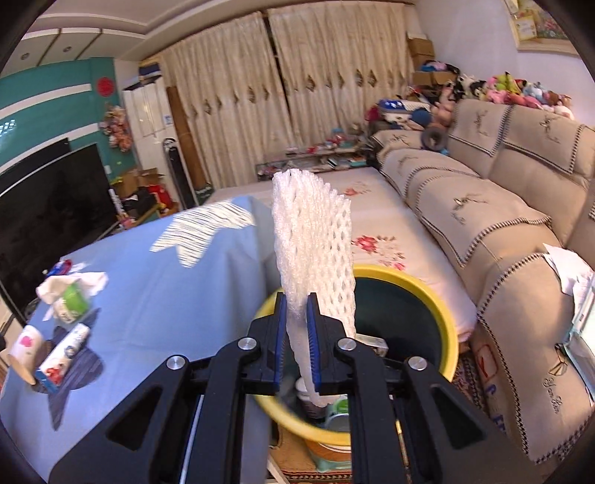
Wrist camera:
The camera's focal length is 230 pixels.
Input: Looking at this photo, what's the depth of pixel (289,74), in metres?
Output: 2.102 metres
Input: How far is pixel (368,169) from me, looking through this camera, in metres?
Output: 2.154 metres
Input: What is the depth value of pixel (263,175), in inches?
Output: 98.6 inches
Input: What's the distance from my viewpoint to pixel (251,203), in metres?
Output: 0.415 metres
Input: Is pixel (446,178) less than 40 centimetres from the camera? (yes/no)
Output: no
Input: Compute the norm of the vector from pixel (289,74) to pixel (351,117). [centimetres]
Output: 88.1 centimetres
